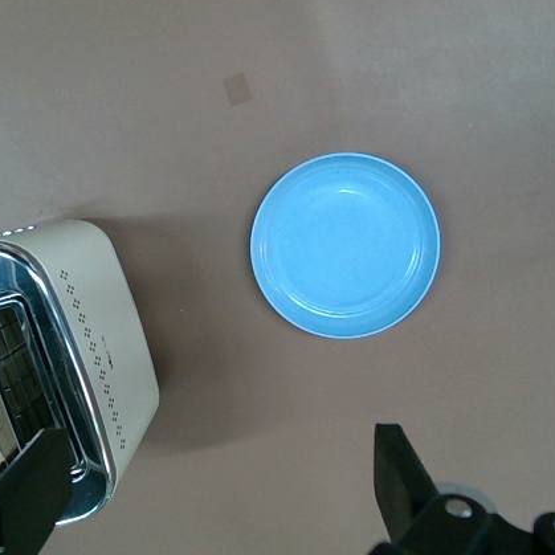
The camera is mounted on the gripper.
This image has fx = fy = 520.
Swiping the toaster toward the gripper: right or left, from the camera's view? right
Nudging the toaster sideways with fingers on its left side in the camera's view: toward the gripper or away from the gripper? toward the gripper
